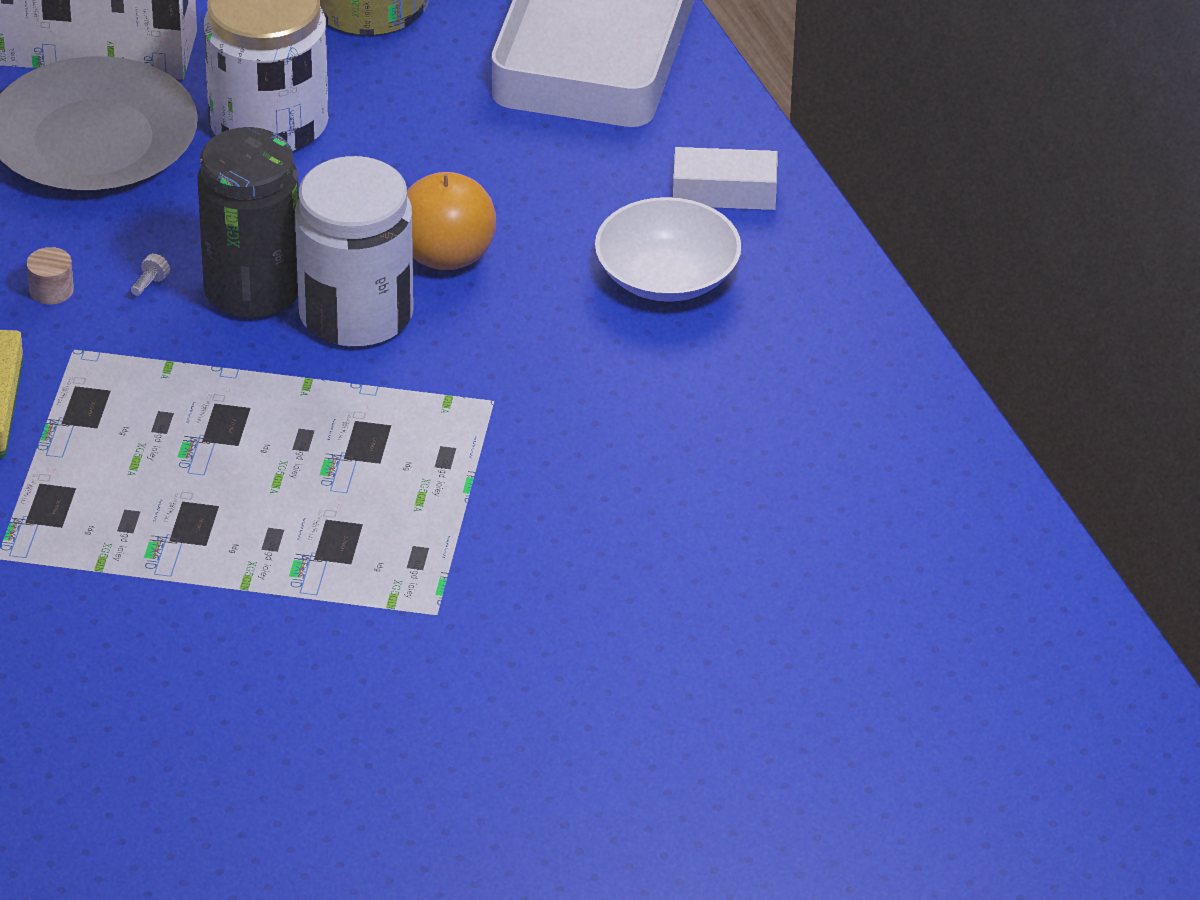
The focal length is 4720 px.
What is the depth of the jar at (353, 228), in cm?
327.9
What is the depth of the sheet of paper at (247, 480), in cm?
321.9
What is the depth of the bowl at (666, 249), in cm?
336.7
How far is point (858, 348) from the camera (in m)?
3.289
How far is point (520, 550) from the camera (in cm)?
313.9
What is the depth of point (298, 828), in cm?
295.6
